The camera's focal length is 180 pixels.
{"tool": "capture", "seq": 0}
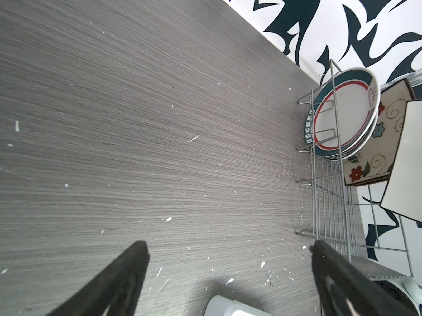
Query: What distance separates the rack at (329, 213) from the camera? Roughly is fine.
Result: I'd estimate 47 centimetres.
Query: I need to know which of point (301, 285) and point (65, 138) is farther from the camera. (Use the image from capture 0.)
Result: Point (301, 285) is further away.
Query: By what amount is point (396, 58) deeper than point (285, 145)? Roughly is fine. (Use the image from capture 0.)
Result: 9 centimetres farther.
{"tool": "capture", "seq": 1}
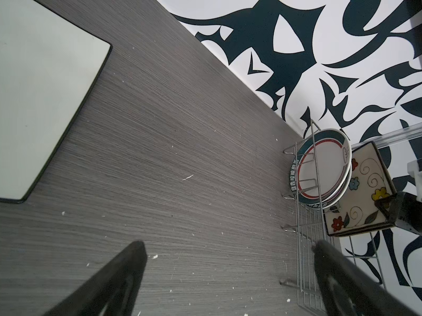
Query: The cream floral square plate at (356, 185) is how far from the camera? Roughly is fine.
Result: Somewhere near 47 centimetres.
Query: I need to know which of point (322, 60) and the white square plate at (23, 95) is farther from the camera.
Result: Looks like point (322, 60).
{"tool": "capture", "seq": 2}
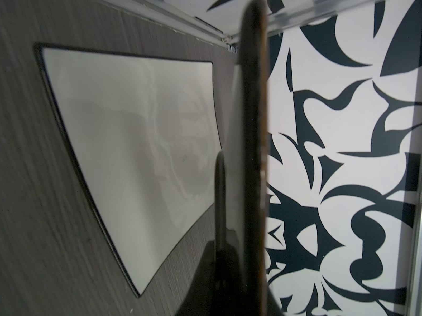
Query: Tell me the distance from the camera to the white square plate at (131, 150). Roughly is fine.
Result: Roughly 19 centimetres from the viewpoint.
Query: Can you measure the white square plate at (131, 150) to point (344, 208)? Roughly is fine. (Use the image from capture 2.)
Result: Close to 57 centimetres.
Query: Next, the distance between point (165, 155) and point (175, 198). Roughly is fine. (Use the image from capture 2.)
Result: 6 centimetres or so.
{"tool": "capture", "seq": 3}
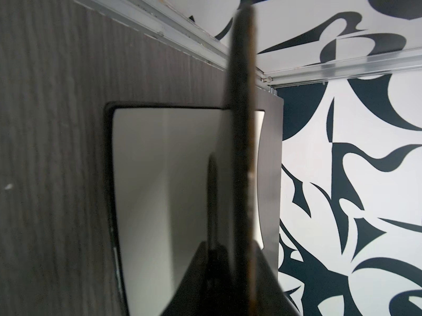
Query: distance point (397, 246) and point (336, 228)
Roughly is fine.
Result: Roughly 12 centimetres.
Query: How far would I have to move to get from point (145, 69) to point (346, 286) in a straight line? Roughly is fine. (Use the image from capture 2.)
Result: It's about 78 centimetres.
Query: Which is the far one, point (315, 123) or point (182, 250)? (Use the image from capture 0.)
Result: That's point (315, 123).
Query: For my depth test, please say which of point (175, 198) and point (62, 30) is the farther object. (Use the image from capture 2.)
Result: The more distant is point (175, 198).
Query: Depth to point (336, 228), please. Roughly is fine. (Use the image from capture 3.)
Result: Its depth is about 44 centimetres.
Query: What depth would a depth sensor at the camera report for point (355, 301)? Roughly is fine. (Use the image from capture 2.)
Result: Roughly 55 centimetres.
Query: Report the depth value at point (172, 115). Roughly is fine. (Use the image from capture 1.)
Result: Its depth is about 33 centimetres.
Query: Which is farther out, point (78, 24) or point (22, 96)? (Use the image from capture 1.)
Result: Point (78, 24) is farther.
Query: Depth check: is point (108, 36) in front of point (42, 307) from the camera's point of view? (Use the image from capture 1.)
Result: Nope
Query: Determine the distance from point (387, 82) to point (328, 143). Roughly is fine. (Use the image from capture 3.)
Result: Approximately 17 centimetres.
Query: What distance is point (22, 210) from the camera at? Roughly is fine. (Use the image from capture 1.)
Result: It's about 19 centimetres away.
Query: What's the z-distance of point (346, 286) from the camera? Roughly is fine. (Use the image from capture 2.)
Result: Estimated at 55 centimetres.
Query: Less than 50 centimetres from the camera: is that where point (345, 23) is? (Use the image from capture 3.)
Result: Yep
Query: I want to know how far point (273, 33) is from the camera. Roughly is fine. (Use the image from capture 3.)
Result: About 26 centimetres.
